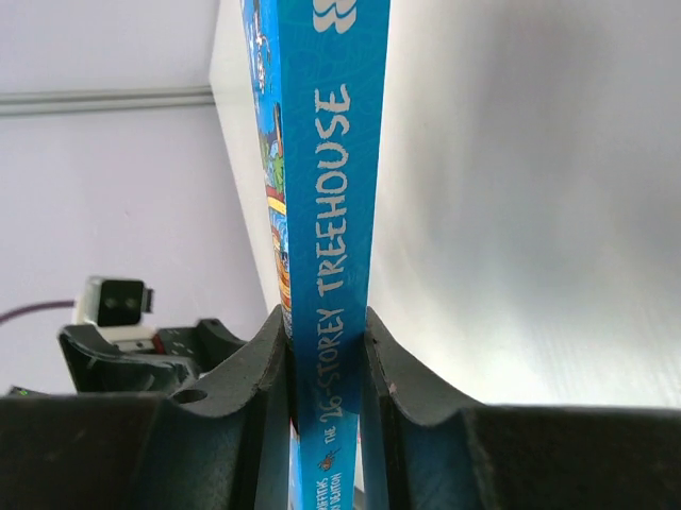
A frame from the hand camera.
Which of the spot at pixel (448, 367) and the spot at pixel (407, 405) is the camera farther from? the spot at pixel (448, 367)
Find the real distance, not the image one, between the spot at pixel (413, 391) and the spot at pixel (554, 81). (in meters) 0.158 m
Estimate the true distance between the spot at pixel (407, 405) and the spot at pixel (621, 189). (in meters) 0.142 m
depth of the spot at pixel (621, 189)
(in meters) 0.158 m
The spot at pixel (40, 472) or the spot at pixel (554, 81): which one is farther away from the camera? the spot at pixel (554, 81)
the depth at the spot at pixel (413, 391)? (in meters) 0.077 m
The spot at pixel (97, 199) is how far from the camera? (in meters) 0.738 m
